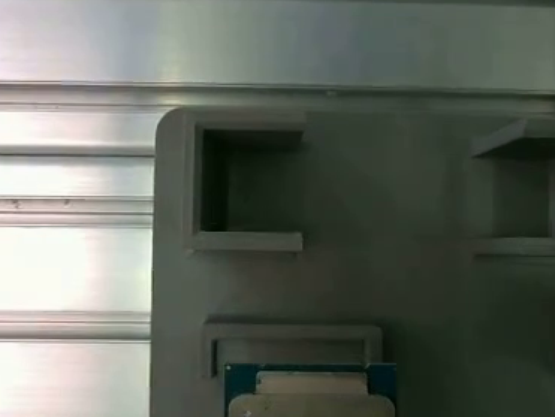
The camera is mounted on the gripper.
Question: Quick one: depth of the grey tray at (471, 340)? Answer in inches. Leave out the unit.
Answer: 7.8

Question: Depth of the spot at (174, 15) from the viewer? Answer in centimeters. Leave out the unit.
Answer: 20.8

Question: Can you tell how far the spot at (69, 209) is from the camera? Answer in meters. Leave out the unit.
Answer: 0.205

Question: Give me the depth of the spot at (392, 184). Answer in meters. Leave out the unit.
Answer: 0.200

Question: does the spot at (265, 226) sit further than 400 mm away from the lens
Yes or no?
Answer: No

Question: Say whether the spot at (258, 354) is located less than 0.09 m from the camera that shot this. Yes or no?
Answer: No

